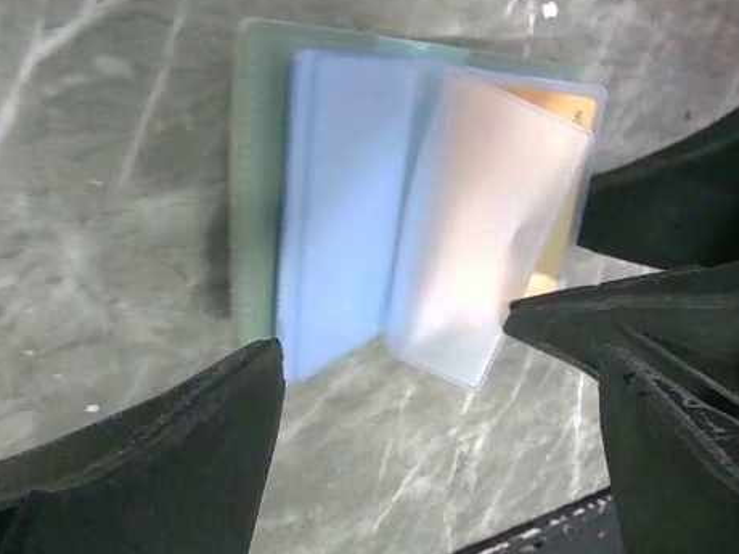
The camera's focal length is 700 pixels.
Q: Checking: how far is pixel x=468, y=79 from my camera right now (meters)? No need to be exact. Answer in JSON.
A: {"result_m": 0.23}
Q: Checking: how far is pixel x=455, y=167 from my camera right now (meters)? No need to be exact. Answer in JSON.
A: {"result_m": 0.23}
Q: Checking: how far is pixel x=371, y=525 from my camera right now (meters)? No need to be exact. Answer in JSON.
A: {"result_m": 0.30}
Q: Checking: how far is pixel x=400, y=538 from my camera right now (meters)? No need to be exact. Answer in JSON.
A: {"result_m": 0.32}
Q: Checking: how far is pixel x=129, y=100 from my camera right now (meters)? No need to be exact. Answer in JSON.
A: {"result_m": 0.19}
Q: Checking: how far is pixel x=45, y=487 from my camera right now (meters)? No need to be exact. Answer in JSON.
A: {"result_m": 0.08}
